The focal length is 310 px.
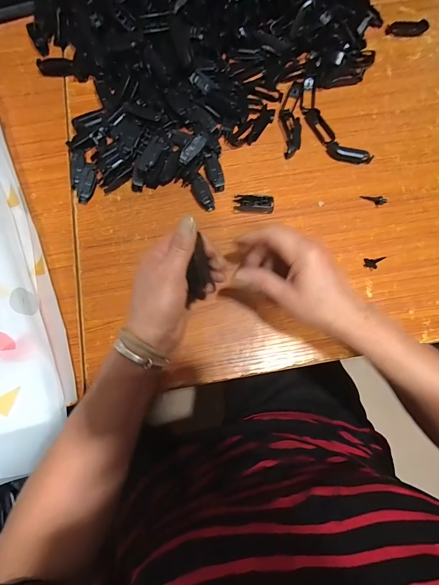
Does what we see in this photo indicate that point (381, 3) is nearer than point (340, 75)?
No

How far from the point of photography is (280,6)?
424mm

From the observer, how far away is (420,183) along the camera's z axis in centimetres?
40.4

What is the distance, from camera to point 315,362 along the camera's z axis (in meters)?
0.353

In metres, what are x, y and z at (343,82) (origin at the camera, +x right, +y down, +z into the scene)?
(0.171, -0.291, 0.434)

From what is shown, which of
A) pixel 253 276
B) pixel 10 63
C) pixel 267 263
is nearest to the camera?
pixel 253 276

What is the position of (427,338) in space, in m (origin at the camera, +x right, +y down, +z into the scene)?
(0.237, 0.052, 0.358)

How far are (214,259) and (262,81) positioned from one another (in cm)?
29.1

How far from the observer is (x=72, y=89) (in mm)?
432

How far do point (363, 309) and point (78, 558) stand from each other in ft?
1.043

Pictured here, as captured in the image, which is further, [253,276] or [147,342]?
[253,276]

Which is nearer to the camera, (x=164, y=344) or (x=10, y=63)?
(x=164, y=344)

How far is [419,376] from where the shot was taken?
0.279 m

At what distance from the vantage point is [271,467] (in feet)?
1.056

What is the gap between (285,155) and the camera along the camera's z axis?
41.2cm

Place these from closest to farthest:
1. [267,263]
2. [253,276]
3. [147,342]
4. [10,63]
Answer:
[147,342], [253,276], [267,263], [10,63]

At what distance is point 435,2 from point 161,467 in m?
0.777

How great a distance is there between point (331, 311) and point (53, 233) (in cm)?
33.2

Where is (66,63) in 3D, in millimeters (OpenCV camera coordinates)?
(-208, -310, 426)

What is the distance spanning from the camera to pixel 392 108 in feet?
1.420

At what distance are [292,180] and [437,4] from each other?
14.98 inches

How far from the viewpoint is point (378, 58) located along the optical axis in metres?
0.450

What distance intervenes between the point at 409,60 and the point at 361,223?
26.9cm
